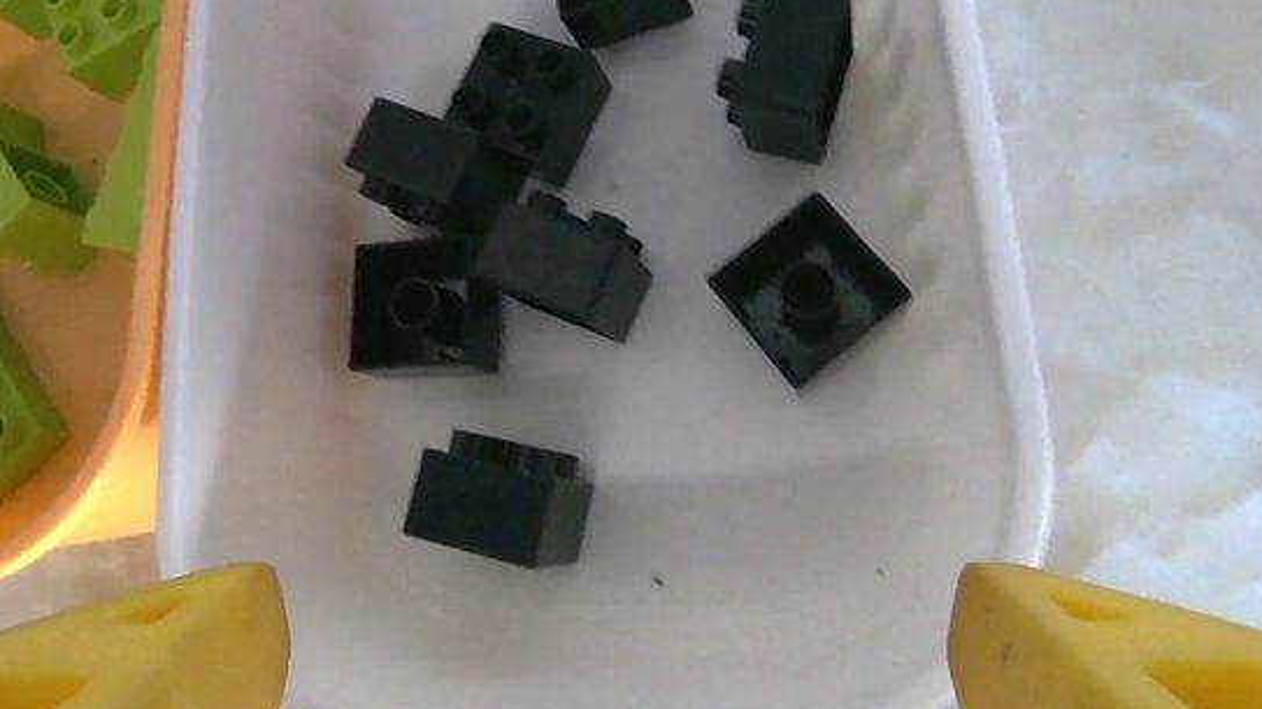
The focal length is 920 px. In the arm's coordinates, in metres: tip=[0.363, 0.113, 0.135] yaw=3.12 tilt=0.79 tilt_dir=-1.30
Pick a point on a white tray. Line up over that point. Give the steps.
White tray: pixel (749, 614)
Going straight down, the gripper lands at: (767, 571)
Error right in the image ≈ -0.005 m
Error up in the image ≈ -0.009 m
Image right, in the arm's axes = (cos(yaw), sin(yaw)) = (cos(3.12), sin(3.12)) = (-1.000, 0.022)
Image up, in the arm's axes = (-sin(yaw), cos(yaw)) = (-0.022, -1.000)
Move = error right * image right + error up * image up = -0.005 * (-1.000, 0.022) + (-0.009) * (-0.022, -1.000) = (0.005, 0.009) m
Target = tip + move = (0.363, 0.113) + (0.005, 0.009) = (0.368, 0.122) m
Distance to move = sqrt(0.005^2 + 0.009^2) = 0.010 m
Lined up before the move (within 0.02 m)? 0.010 < 0.02, so yes
